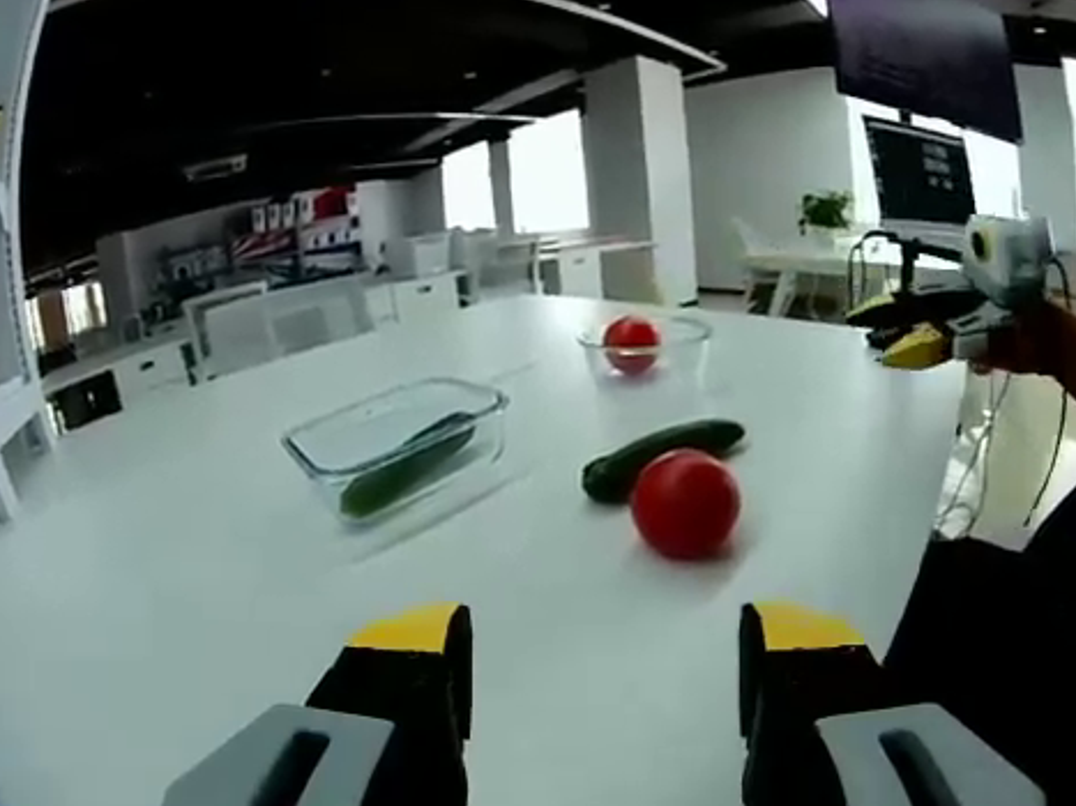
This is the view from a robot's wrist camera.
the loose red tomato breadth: 7 centimetres
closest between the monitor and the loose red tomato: the loose red tomato
